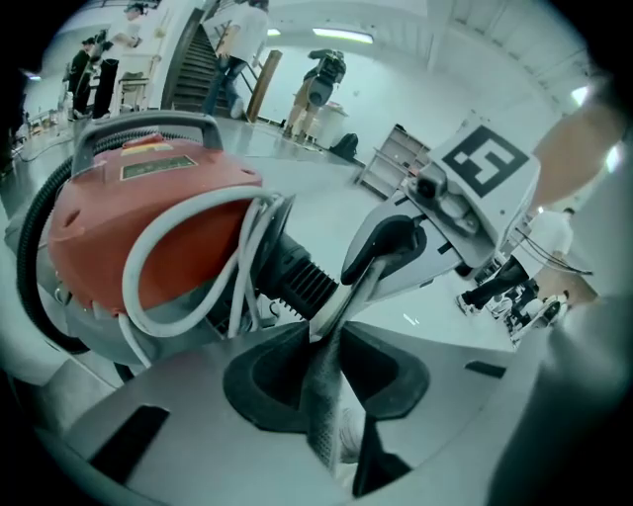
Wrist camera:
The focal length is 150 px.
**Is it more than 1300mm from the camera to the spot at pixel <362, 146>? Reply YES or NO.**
YES.

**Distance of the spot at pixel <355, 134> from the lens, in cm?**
I'd say 233cm.

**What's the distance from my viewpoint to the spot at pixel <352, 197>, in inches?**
73in from the camera.

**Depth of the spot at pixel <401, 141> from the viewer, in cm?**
Roughly 212cm.

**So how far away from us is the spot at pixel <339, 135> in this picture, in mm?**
Around 2531mm.

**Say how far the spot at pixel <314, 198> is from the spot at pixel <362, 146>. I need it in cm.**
roughly 214cm

